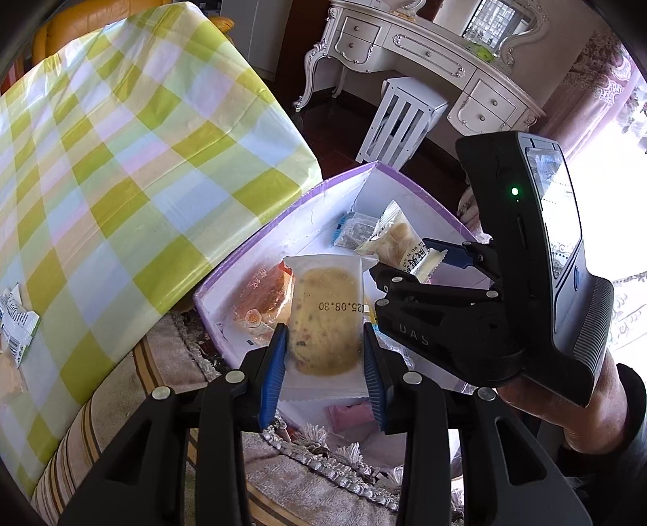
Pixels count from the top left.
Depth reading at pixel (442, 398)? Report lengths in cm. Leave out the unit. 6.3
Pixel (466, 211) is how far from the camera? Report lengths in cm. Leave out the unit. 114.6
Pixel (216, 461) and pixel (281, 168): how much farther off is the second one? Report lengths in cm. Leave out the unit. 19.5
depth check: pixel (295, 107) vs pixel (320, 309), which is farther pixel (295, 107)
